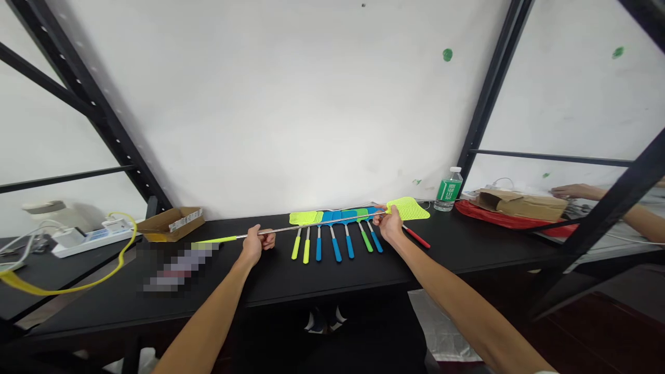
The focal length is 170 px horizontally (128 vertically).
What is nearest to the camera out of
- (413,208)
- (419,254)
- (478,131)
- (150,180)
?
(419,254)

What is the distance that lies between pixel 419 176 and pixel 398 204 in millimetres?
298

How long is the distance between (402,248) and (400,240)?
24 mm

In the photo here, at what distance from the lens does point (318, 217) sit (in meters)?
0.63

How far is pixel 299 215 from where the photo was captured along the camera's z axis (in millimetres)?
655

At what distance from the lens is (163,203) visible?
0.59 metres

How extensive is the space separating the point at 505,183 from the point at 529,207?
0.874ft

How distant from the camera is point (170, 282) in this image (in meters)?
0.41

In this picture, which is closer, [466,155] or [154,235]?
[154,235]

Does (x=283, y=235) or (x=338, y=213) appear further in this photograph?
(x=338, y=213)

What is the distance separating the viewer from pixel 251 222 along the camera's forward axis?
24.91 inches

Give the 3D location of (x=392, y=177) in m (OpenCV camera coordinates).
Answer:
(0.237, -0.057, 0.696)

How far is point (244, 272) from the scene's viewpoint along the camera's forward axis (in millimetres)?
349

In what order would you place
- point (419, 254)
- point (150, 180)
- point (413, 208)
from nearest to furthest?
point (419, 254) < point (413, 208) < point (150, 180)

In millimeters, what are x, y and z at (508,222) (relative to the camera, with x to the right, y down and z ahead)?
(549, 147, 527)

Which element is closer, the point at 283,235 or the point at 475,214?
the point at 283,235

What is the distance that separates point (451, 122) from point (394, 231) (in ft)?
1.82

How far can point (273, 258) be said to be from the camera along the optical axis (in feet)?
1.39

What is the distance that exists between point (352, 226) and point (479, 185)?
0.81 metres

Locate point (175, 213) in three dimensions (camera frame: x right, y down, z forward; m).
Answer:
(-0.587, 0.126, 0.606)

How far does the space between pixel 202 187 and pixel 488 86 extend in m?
1.07

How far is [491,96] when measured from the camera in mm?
543

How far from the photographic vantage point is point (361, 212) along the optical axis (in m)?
0.65
